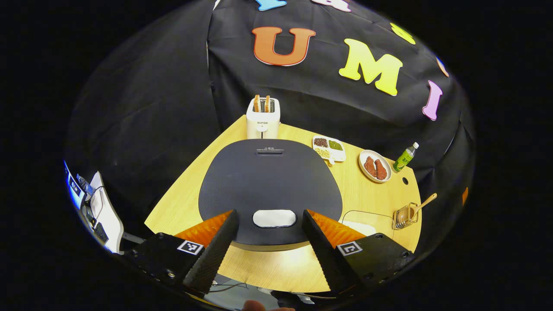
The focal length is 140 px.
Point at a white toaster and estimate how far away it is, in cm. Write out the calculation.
Position in the image: (262, 116)
Edge pixels: (246, 117), (280, 117)
Size in pixels = 280 - 246 = 34 px
Physical size ≈ 11.2 cm
Distance from the camera = focal length * physical size / size in pixels = 140 * 11.2 / 34 = 46.1 cm
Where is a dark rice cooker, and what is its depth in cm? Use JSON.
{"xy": [268, 177], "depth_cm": 17.9}
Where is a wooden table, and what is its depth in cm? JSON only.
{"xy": [181, 207], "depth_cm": 30.6}
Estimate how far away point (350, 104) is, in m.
0.57
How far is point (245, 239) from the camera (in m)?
0.12
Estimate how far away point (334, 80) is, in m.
0.51
